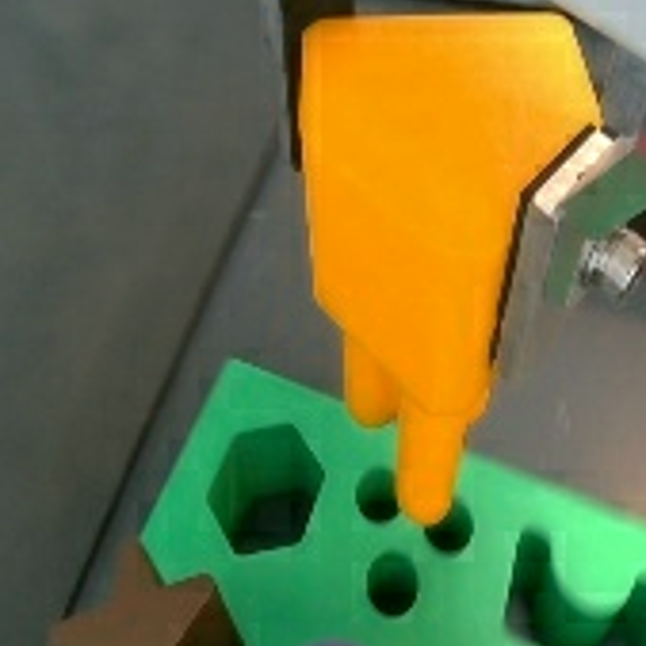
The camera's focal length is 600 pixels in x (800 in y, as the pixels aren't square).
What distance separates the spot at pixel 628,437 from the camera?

0.322 meters, roughly.

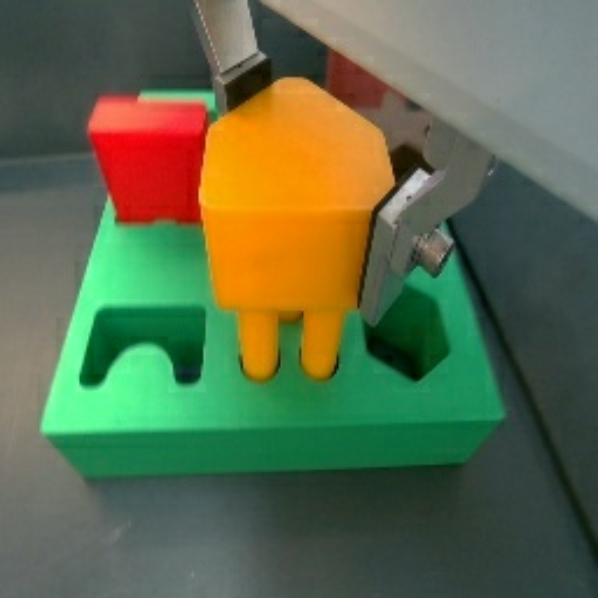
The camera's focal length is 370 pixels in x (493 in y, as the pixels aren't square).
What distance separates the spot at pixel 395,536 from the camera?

0.202 meters, roughly.

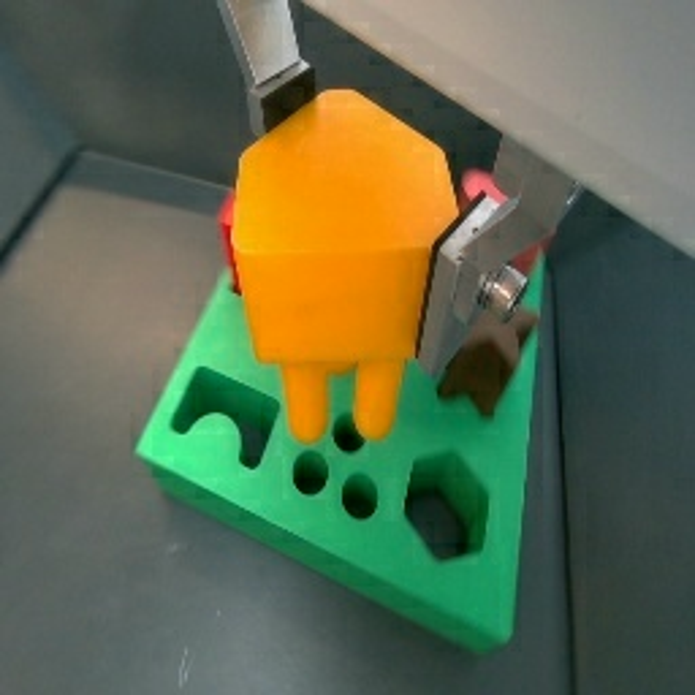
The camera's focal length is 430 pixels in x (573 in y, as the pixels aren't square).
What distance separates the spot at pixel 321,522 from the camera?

0.244 meters, roughly.

